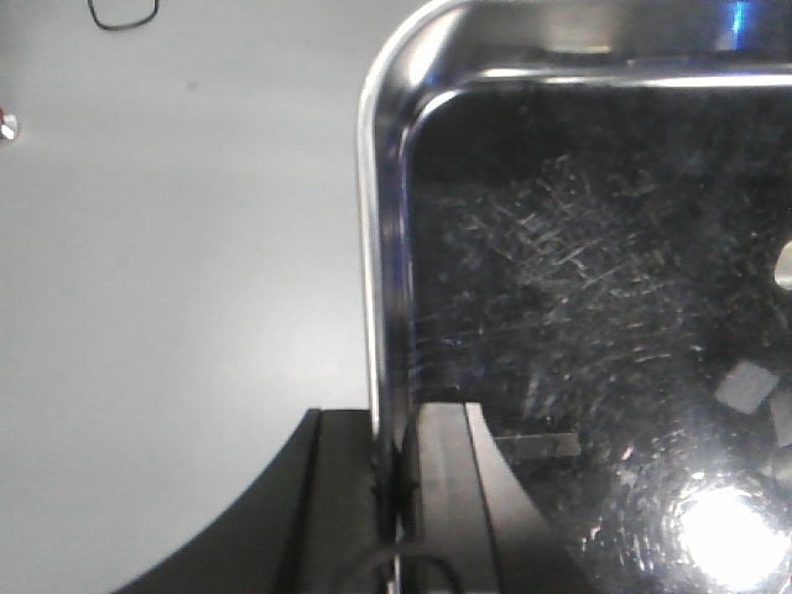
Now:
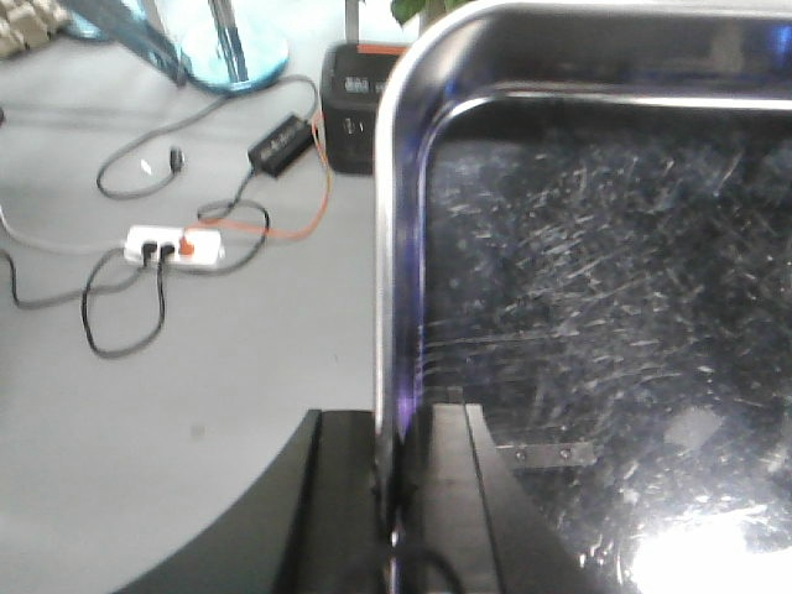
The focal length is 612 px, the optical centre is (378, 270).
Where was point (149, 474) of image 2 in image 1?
[131, 309]
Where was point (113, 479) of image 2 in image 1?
[96, 313]
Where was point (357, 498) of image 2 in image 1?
on the gripper
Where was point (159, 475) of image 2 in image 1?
[140, 312]
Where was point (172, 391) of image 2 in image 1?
[151, 234]
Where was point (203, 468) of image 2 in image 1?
[183, 307]
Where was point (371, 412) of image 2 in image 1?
on the gripper
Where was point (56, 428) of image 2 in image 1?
[38, 268]
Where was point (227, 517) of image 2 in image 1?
on the gripper
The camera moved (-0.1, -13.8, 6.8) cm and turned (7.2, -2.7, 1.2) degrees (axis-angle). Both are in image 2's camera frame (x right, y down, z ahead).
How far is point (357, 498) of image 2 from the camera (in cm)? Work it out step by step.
In image 1: it moves with the camera, so can't triangulate
Depth by eye ≈ 9.2 cm
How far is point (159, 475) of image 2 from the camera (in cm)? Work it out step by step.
In image 1: (140, 312)
Lens distortion: small
With the camera's turn undone = (140, 312) rotated by (-7.2, 2.7, -1.2) degrees = (171, 394)
Disparity in y = 394 − 475 = -81 px
Pixels from centre = 394 − 270 = 124 px
Depth = (focal length × move down − pixels from centre × move ahead) ÷ disparity = (612 × (-13.8) − 124 × 6.8) ÷ (-81) = (-8445.6 − 843.2) ÷ (-81) = -9288.8 ÷ (-81) = 114.7 cm
